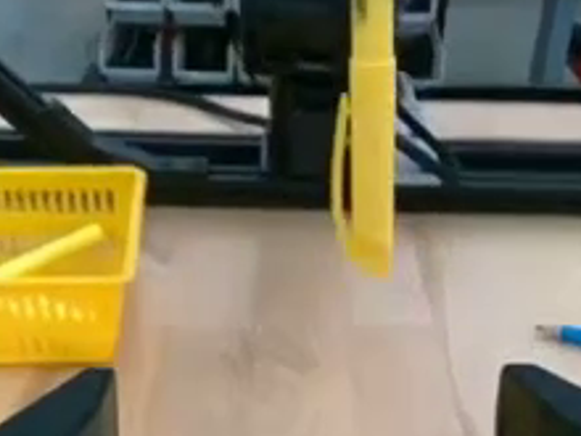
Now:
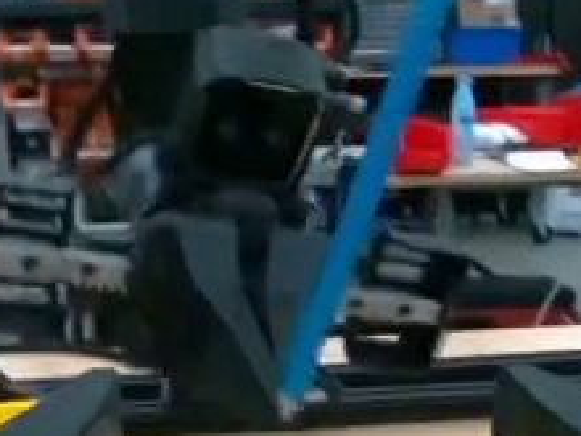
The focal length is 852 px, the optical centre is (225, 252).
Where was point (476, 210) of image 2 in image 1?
out of view
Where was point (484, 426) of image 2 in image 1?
out of view
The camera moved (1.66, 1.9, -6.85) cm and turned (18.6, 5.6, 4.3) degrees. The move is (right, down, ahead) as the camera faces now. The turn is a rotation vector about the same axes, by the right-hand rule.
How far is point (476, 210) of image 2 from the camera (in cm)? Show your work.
In image 1: out of view, so can't triangulate
Depth by eye ~ 538.7 cm
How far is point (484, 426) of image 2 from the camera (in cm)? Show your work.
In image 1: out of view, so can't triangulate
Depth by eye ~ 59.5 cm
